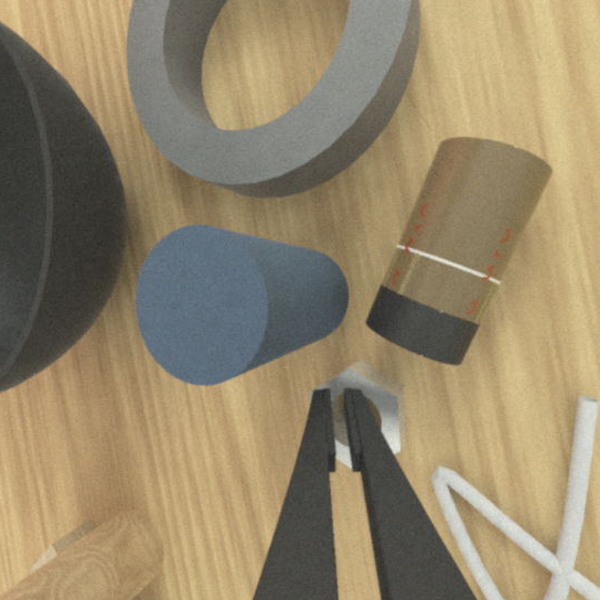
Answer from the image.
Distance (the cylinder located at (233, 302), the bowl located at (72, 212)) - 7.7 cm
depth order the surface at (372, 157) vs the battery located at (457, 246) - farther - The surface at (372, 157)
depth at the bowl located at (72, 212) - 12.2 cm
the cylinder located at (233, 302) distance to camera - 8.5 cm
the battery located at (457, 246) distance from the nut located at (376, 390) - 5.6 cm
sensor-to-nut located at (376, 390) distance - 12.6 cm
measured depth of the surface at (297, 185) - 14.2 cm
